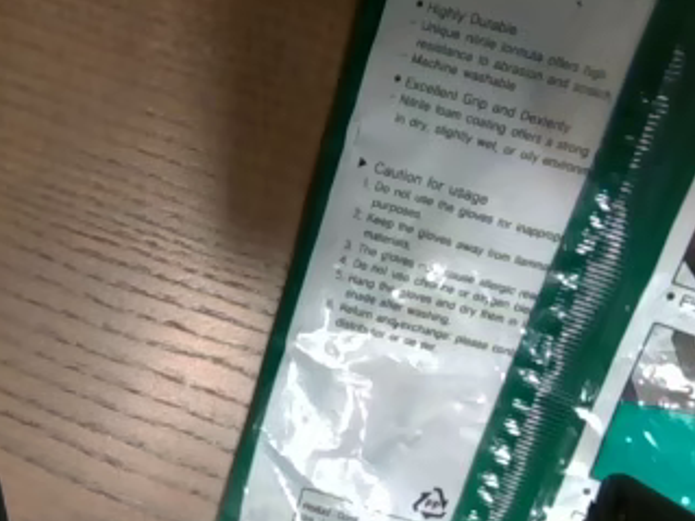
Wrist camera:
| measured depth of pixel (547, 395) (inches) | 6.3 |
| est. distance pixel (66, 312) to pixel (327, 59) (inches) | 3.4 |
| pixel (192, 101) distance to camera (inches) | 6.2 |
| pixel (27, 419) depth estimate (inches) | 6.9 |
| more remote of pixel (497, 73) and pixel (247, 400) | pixel (247, 400) |
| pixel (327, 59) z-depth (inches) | 6.0 |
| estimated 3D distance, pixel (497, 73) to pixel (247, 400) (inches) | 3.7 |
